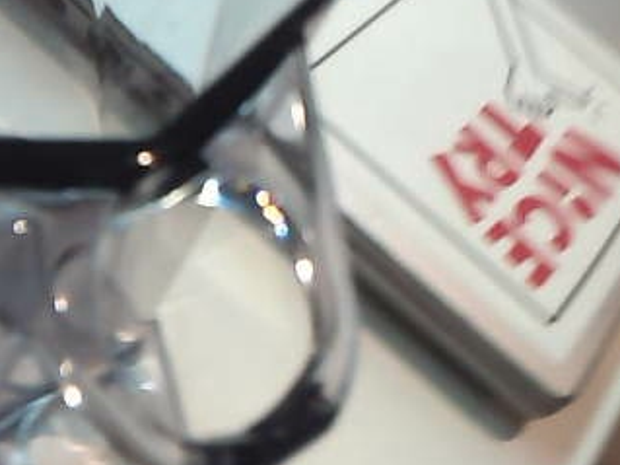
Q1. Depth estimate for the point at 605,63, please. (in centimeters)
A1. 23.0 centimeters

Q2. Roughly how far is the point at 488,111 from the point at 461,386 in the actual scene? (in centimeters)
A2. 6.5 centimeters

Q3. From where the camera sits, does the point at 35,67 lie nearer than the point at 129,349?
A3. no

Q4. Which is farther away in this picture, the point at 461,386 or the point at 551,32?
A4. the point at 551,32

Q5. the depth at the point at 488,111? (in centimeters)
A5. 20.8 centimeters

